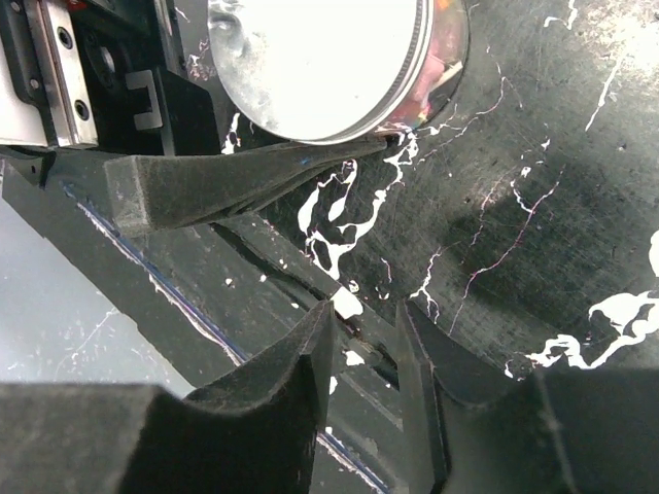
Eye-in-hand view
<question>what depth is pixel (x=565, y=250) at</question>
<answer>180mm.</answer>
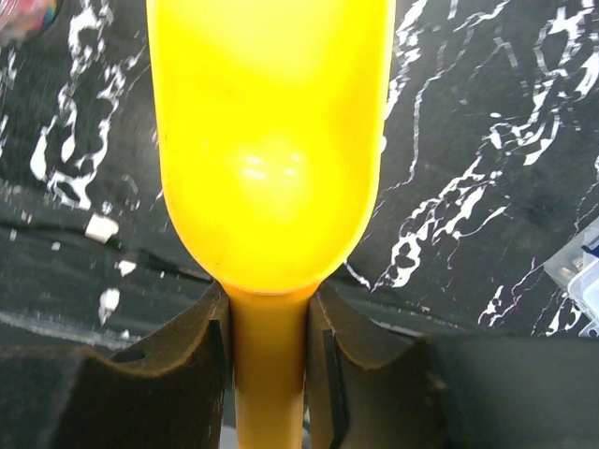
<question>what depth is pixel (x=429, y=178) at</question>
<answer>285mm.</answer>
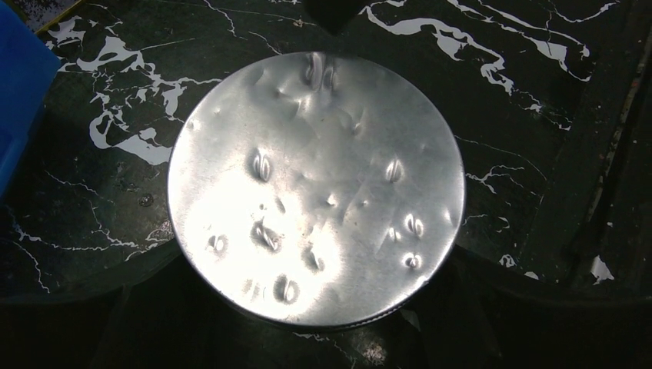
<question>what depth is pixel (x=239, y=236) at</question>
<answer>84mm.</answer>
